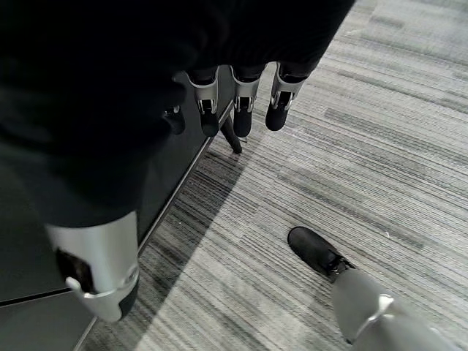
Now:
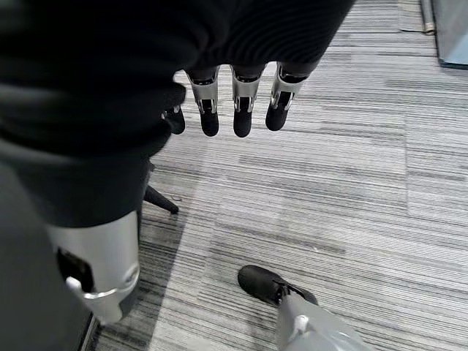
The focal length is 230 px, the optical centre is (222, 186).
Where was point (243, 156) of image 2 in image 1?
[332, 110]
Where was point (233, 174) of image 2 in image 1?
[313, 128]
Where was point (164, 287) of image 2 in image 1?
[211, 220]
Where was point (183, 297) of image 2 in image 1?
[226, 235]
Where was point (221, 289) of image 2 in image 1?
[266, 239]
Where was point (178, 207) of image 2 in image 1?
[241, 148]
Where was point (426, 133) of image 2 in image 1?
out of view
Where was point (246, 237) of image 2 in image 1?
[308, 198]
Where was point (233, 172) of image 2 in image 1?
[314, 125]
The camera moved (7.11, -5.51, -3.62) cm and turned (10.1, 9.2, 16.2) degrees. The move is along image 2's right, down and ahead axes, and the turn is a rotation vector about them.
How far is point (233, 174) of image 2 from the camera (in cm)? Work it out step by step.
Match in image 1: (313, 128)
Lens distortion: small
With the camera's turn undone = (313, 128) rotated by (-10.1, -9.2, -16.2) degrees = (258, 155)
Disparity in x = 258 - 233 = 25 px
Pixels from centre = 258 - 222 = 36 px
Depth = (focal length · move right - pixels from centre · move ahead) / disparity = (230 · 7.11 - 36 · (-3.62)) / 25 = (1635.3 - (-130.32)) / 25 = 1765.62 / 25 = 70.6 cm
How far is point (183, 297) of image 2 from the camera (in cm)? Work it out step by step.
Match in image 1: (226, 235)
Lens distortion: small
With the camera's turn undone = (226, 235) rotated by (-10.1, -9.2, -16.2) degrees = (209, 281)
Disparity in x = 209 - 183 = 26 px
Pixels from centre = 209 - 222 = -13 px
Depth = (focal length · move right - pixels from centre · move ahead) / disparity = (230 · 7.11 - (-13) · (-3.62)) / 26 = (1635.3 - 47.06) / 26 = 1588.24 / 26 = 61.1 cm
